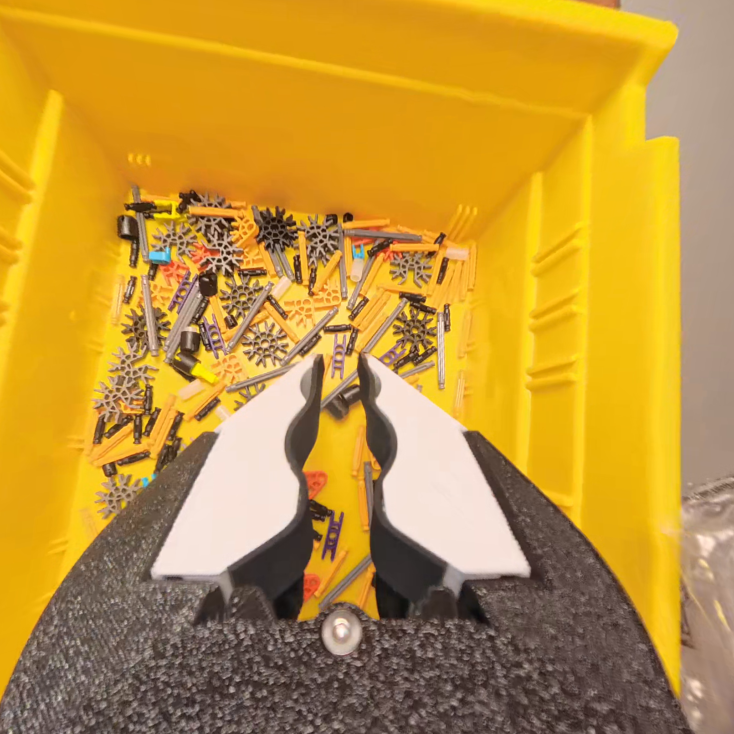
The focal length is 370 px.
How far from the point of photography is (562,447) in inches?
4.93

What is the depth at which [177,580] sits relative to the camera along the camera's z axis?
58 millimetres

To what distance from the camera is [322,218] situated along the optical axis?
0.656 ft

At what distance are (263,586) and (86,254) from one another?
0.17m

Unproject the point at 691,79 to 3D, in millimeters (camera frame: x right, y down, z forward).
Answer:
(132, -116, 169)

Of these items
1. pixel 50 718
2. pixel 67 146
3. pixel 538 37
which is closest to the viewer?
pixel 50 718

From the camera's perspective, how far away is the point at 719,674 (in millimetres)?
95

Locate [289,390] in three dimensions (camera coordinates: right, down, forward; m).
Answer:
(-0.024, 0.008, 0.109)

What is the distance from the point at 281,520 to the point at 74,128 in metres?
0.18

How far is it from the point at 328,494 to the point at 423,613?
0.409 feet

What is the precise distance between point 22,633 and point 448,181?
0.861ft

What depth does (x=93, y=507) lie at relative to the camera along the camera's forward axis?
0.16 m

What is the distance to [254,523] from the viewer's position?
68mm

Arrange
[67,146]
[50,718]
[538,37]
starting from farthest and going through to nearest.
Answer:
[67,146] > [538,37] > [50,718]

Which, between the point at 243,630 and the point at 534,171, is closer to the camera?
the point at 243,630

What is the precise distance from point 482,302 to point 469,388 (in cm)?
4.4

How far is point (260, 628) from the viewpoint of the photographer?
0.05m

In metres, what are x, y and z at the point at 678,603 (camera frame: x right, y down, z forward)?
(0.074, 0.057, 0.088)

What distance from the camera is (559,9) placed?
115 millimetres

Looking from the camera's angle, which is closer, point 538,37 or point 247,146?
point 538,37

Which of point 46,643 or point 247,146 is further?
point 247,146

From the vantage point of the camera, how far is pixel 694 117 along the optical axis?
0.17 metres

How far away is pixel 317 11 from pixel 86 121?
0.11 metres
